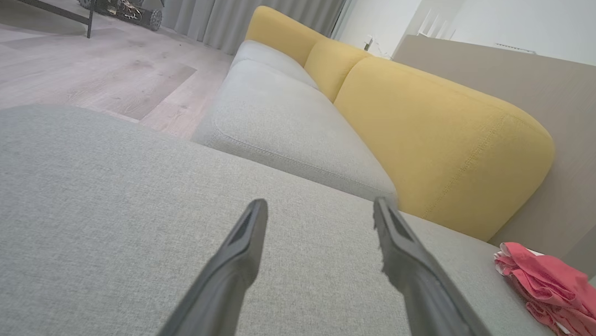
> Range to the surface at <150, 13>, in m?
2.812
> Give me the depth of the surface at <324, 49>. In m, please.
2.265
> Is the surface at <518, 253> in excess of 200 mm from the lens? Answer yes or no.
Yes
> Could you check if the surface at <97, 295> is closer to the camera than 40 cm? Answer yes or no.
Yes
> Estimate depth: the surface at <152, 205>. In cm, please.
27.5
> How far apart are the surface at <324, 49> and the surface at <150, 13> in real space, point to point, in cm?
186.2
